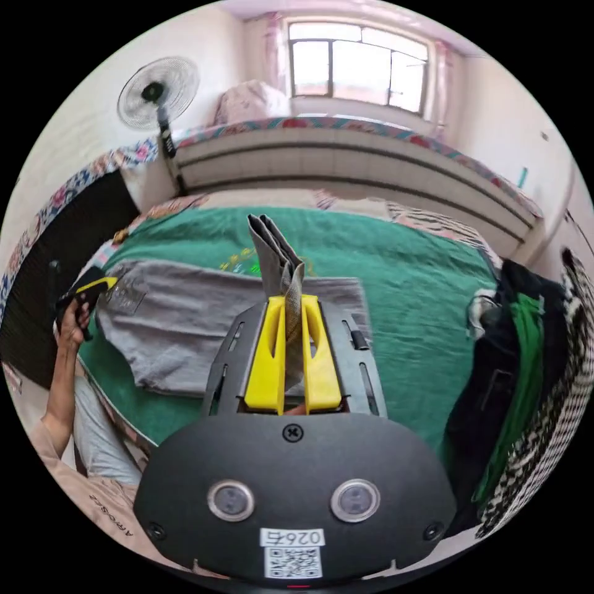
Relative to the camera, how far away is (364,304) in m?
0.541

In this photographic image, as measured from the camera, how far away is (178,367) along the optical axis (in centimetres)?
42.6

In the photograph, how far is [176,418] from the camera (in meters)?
0.356

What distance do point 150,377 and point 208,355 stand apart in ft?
0.669

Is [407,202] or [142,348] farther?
[407,202]

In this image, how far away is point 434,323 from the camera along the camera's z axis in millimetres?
500

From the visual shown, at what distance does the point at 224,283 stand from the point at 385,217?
0.926 m

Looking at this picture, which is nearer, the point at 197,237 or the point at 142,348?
the point at 142,348

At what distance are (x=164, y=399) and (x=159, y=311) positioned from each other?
313mm

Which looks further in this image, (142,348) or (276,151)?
(276,151)

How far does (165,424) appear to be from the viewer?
342mm

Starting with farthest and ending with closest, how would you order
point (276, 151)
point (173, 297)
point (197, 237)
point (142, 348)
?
point (276, 151), point (197, 237), point (173, 297), point (142, 348)

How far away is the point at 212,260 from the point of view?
0.694 meters

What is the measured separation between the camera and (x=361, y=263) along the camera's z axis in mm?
642

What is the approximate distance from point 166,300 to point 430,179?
2564 millimetres

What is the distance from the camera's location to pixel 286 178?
1.617 metres

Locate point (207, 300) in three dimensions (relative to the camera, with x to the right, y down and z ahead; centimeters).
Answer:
(-31.9, -0.9, 58.1)

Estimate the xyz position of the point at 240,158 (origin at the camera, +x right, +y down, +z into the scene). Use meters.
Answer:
(-0.598, -1.555, 1.437)

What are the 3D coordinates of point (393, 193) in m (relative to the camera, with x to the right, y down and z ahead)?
(1.099, -1.225, 1.560)

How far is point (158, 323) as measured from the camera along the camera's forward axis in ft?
1.615

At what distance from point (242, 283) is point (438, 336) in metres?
0.724

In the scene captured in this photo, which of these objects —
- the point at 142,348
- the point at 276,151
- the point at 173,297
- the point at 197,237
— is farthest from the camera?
the point at 276,151

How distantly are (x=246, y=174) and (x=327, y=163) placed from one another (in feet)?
2.946
